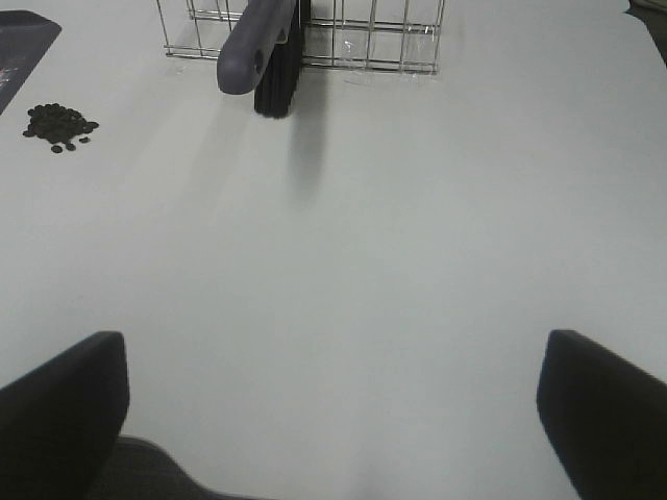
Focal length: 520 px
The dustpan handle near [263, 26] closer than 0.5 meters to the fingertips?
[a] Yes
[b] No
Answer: [a] Yes
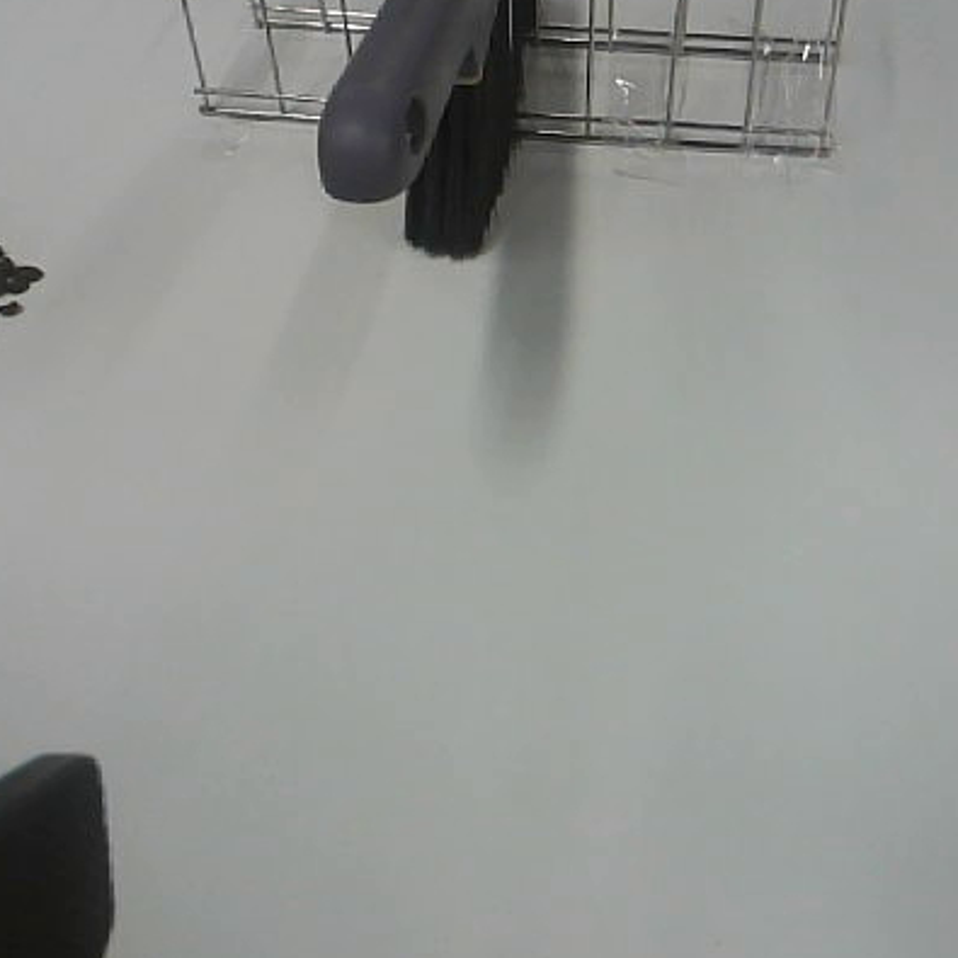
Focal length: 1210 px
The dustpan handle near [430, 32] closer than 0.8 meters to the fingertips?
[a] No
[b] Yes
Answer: [b] Yes
